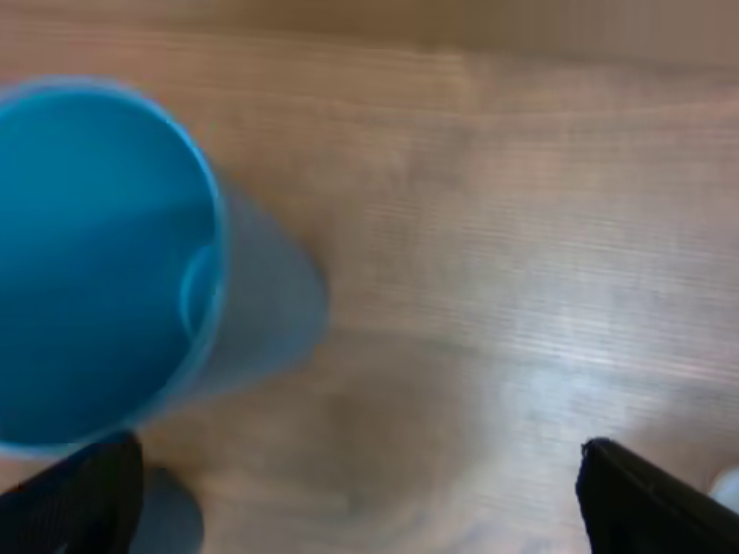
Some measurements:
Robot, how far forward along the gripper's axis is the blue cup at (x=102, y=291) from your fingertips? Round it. Roughly 11 cm.
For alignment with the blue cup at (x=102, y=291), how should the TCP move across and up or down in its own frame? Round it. 11 cm to the left, then 2 cm down.
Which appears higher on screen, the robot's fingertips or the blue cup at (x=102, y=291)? The blue cup at (x=102, y=291).
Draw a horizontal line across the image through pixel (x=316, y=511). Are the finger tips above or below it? Above.
